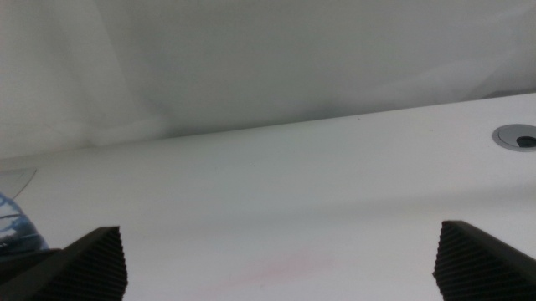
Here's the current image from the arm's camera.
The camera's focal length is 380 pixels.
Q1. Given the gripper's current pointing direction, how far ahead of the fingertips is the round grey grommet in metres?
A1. 0.311

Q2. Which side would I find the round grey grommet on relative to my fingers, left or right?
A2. right

